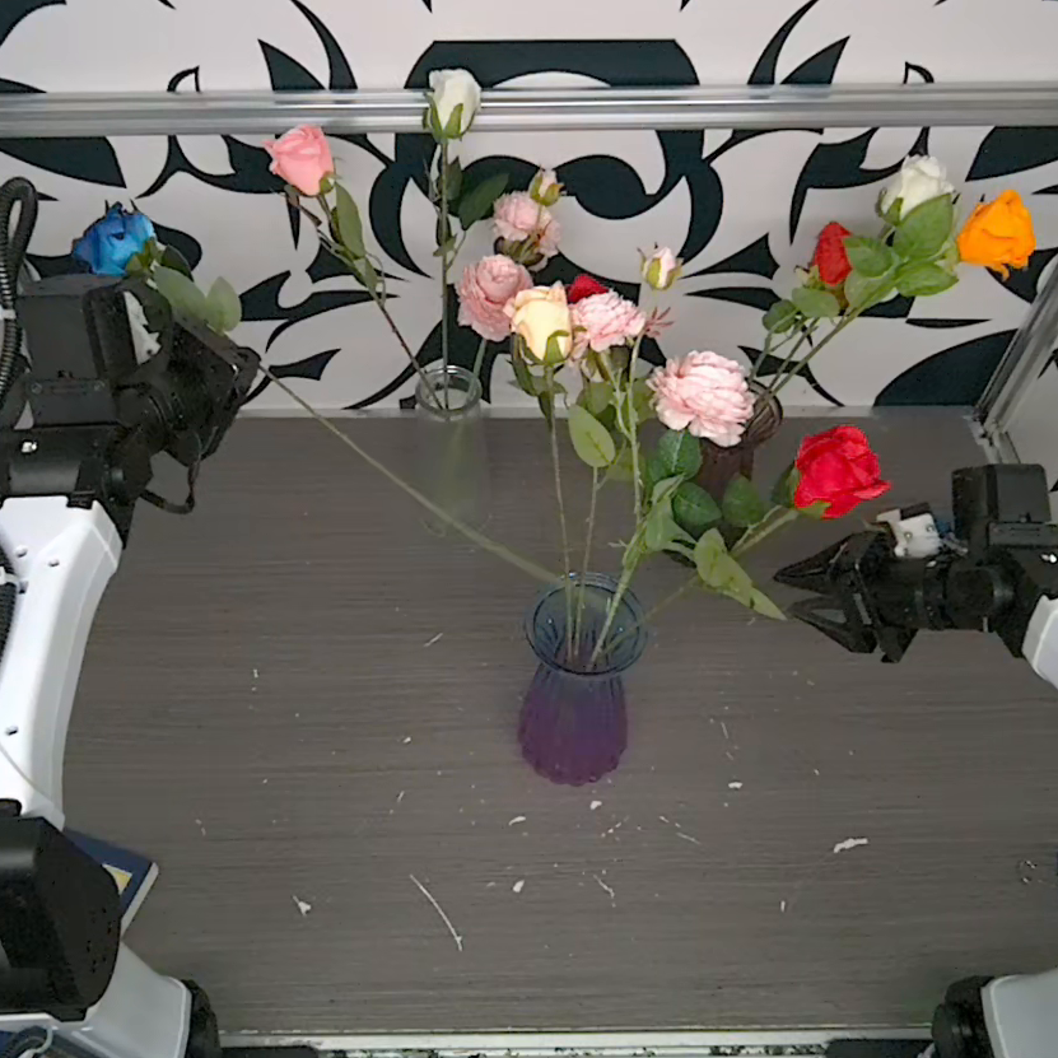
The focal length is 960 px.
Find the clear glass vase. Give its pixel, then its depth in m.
(452, 442), 1.047 m
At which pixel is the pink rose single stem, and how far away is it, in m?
(338, 217), 0.886 m
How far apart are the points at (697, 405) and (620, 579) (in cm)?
17.3
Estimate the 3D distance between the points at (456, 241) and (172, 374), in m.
0.366
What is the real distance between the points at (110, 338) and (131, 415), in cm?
5.4
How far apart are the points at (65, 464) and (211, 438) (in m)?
0.189
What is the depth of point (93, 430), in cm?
55.6
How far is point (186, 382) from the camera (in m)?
0.683
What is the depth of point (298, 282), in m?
1.136
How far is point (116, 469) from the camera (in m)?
0.558
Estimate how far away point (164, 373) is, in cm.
67.2
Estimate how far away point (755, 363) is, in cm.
123.3
